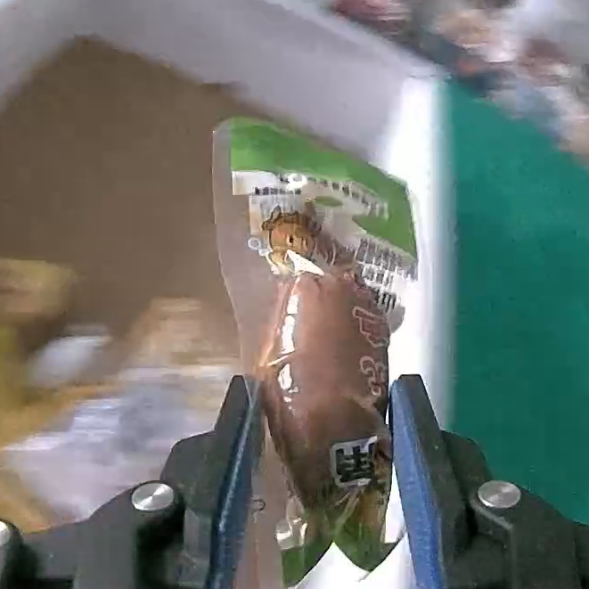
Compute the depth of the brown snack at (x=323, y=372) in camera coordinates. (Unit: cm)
The depth is 12.3 cm.
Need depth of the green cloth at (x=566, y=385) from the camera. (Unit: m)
I'd estimate 0.439 m.
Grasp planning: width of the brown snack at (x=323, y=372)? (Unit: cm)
Around 3.0 cm, I'd say.
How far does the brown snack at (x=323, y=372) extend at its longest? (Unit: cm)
My estimate is 5.7 cm.
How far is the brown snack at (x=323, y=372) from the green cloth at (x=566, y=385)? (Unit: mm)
~392 mm
